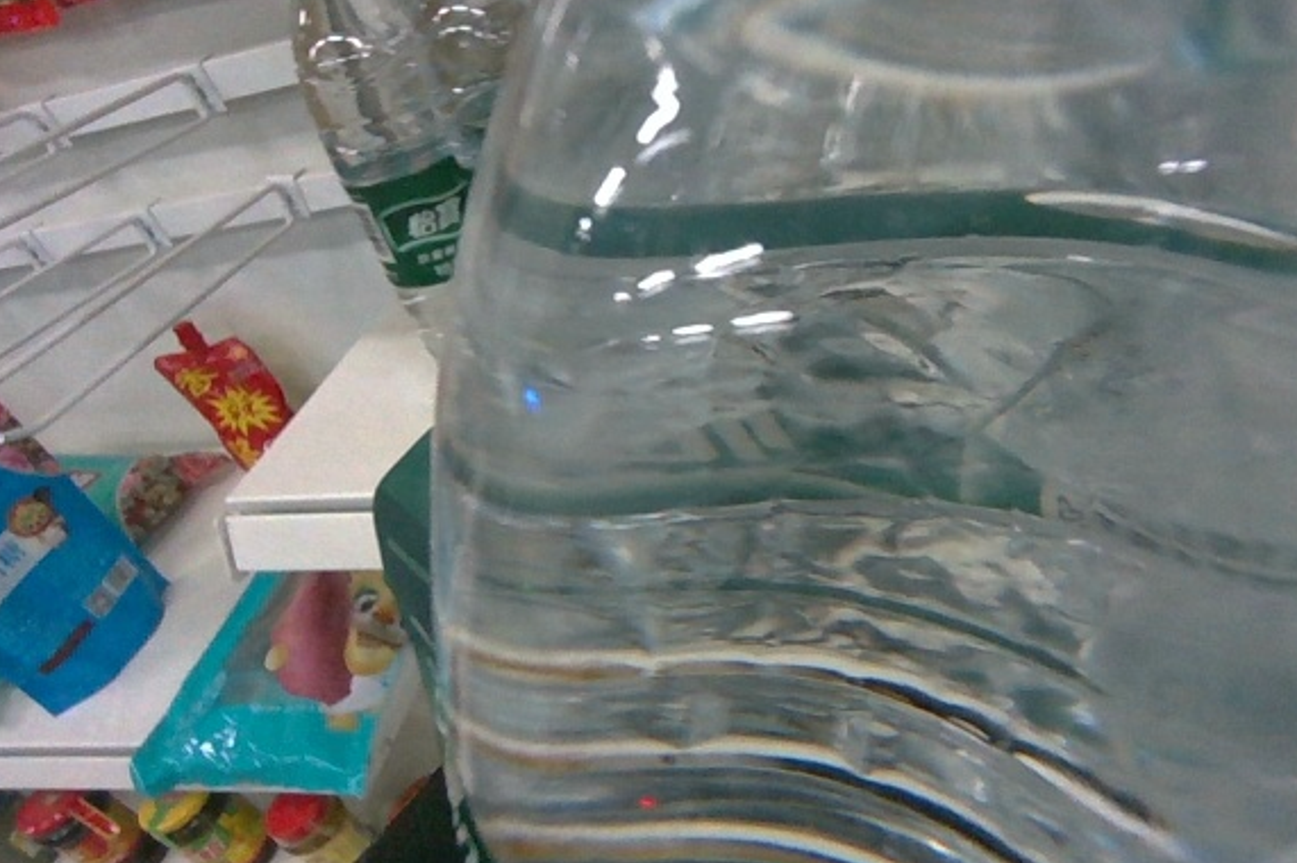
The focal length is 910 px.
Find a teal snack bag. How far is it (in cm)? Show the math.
Pixel: (69, 589)
Edges: (73, 482), (73, 702)
Size in the image = 702 - 482 = 220 px
Actual size ~ 17.0 cm
Distance = focal length * actual size / size in the image = 910 * 17.0 / 220 = 70.3 cm
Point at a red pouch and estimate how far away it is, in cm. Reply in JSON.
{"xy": [221, 375], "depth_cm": 82.8}
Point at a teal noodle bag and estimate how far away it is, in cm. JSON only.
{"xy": [282, 702], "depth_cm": 59.8}
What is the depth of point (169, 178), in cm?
74.7
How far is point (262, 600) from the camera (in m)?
0.71
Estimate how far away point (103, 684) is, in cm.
71.1
